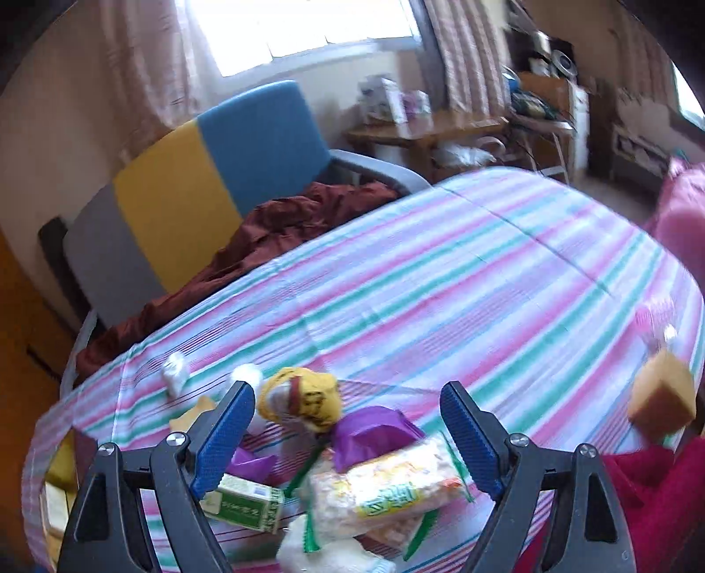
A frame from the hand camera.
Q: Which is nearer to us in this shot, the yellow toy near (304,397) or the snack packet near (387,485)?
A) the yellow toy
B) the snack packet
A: B) the snack packet
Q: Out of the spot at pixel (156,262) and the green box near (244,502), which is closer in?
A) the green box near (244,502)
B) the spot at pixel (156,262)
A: A) the green box near (244,502)
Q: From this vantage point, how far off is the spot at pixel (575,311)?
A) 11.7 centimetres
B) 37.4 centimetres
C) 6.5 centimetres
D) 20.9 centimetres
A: D) 20.9 centimetres
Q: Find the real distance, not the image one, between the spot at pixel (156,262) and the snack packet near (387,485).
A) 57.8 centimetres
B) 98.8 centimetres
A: B) 98.8 centimetres
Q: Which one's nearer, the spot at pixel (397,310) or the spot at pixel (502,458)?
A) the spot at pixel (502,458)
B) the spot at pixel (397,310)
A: A) the spot at pixel (502,458)
